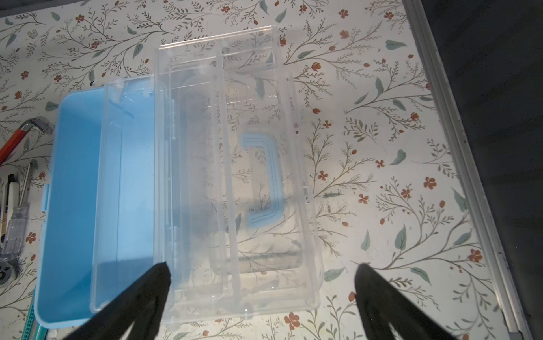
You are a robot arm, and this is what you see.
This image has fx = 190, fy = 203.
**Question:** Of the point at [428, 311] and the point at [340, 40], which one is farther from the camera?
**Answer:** The point at [340, 40]

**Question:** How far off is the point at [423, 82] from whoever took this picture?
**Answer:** 292mm

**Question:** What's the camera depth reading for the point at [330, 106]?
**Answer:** 299mm

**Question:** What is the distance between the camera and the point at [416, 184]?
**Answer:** 265mm

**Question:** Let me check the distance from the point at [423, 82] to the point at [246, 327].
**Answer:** 419mm

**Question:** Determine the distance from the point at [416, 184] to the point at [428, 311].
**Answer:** 148mm

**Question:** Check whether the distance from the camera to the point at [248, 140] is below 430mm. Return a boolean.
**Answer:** True

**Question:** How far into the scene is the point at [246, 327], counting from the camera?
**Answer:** 250mm

